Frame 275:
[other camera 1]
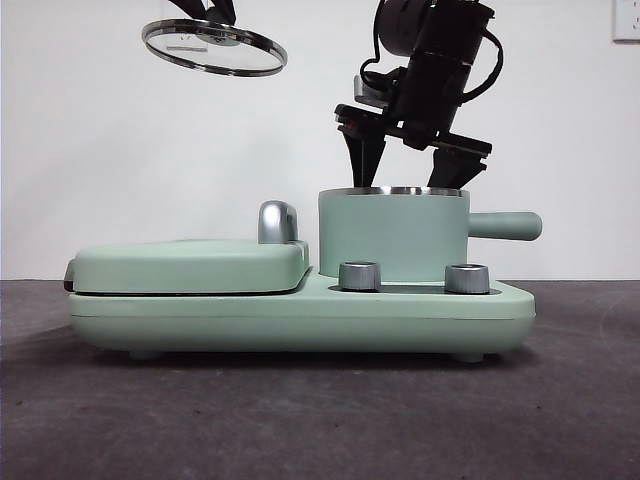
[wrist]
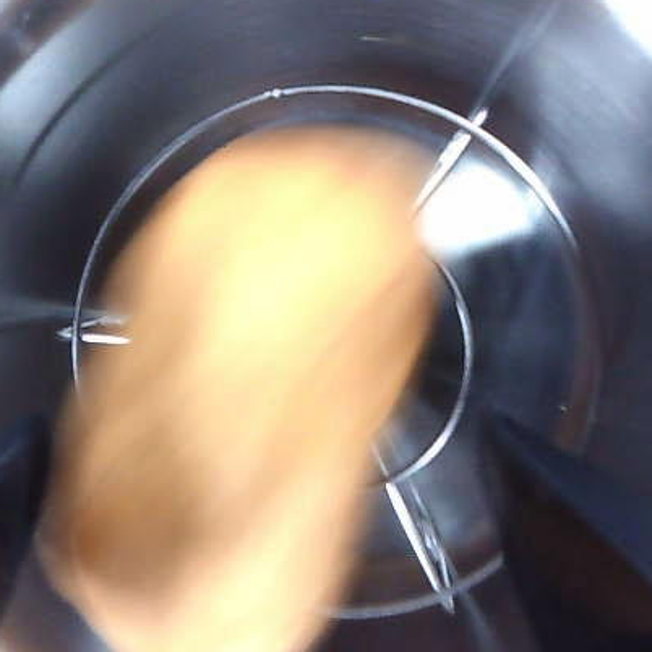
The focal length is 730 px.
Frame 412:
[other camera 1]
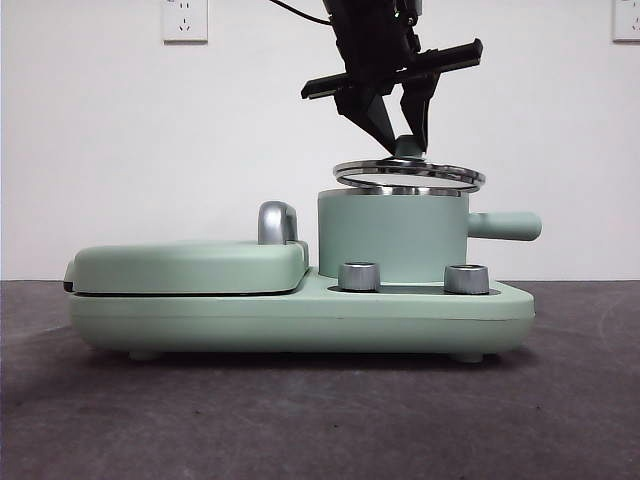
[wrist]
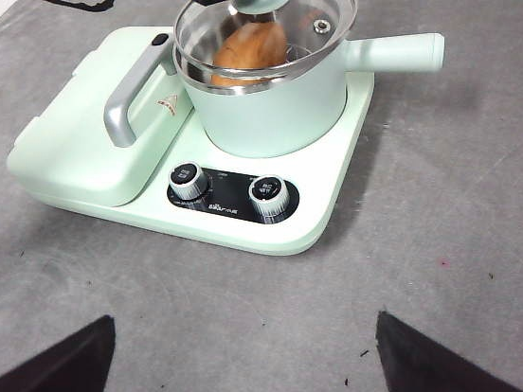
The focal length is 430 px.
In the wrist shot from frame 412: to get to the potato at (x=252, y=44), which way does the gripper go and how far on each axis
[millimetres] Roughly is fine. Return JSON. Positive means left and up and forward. {"left_mm": -6, "up_mm": 84, "forward_mm": 304}
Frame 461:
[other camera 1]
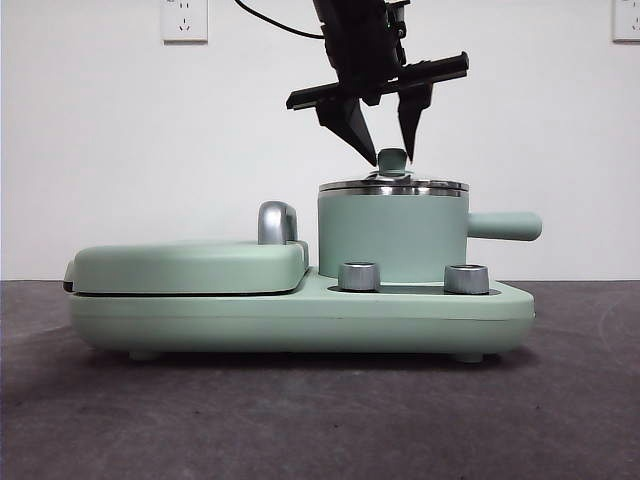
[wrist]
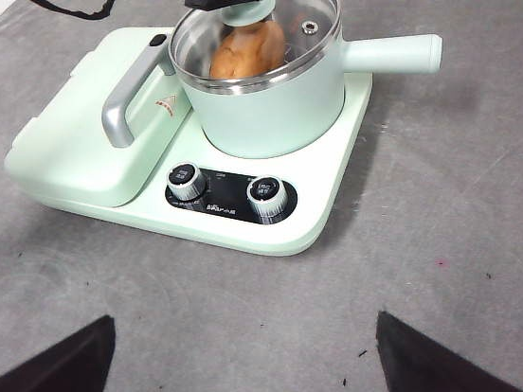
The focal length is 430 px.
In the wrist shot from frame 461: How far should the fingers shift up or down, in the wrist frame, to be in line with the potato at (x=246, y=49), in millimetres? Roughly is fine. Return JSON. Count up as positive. {"up_mm": 80}
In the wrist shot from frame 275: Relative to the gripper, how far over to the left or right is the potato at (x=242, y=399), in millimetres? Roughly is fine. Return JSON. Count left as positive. {"left_mm": 4}
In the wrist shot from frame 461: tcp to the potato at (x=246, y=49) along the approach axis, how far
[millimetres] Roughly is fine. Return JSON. {"answer_mm": 303}
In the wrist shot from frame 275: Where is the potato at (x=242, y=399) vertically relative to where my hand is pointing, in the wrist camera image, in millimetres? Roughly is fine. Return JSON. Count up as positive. {"up_mm": 14}
